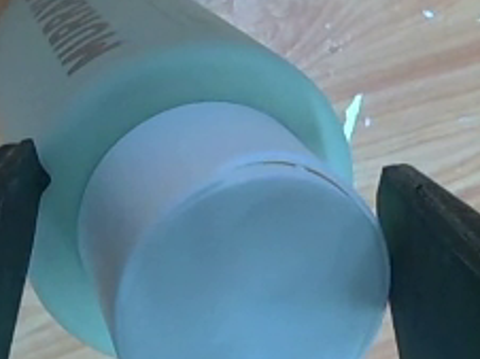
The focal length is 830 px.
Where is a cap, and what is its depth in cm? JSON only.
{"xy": [238, 283], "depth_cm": 12.7}
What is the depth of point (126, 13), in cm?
19.6
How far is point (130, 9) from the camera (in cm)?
20.0
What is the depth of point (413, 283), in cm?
12.1
